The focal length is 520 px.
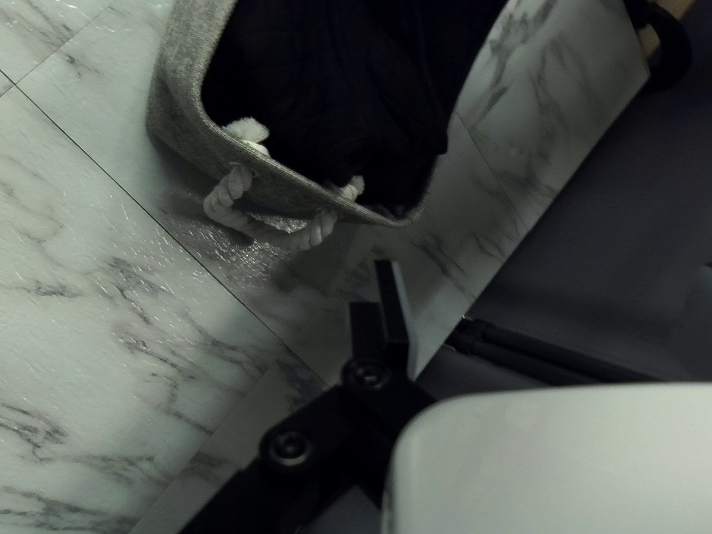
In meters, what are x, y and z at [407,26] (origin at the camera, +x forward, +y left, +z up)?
(0.368, -0.036, 0.168)

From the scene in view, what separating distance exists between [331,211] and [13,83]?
24.1 cm

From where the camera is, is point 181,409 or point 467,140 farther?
point 467,140

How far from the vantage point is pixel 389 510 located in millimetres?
74

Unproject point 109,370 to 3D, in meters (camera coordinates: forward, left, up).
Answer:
(0.414, 0.202, -0.084)

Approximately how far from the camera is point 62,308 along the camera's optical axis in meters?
0.388

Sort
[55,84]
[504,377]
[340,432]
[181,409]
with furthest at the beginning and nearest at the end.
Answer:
[504,377] > [181,409] > [55,84] > [340,432]

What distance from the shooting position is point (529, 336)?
58.4cm

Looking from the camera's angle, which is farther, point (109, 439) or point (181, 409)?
point (181, 409)

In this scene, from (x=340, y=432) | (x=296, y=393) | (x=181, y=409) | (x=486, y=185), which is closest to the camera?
(x=340, y=432)

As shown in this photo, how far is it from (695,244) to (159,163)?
20.37 inches

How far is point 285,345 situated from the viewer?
0.500 meters

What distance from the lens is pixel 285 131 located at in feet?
1.160

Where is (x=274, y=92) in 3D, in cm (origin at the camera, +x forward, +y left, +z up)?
(34.4, 5.4, 11.6)

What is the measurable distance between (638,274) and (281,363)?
377 millimetres

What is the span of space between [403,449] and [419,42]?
34.8 cm

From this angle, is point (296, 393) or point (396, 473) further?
point (296, 393)

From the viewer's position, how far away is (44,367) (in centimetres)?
38.7

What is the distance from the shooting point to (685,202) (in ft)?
1.919

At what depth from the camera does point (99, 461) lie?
41.9 cm

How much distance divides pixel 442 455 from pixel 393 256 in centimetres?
48.5

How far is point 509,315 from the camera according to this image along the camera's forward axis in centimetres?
61.8

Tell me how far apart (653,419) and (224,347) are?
42.4 centimetres
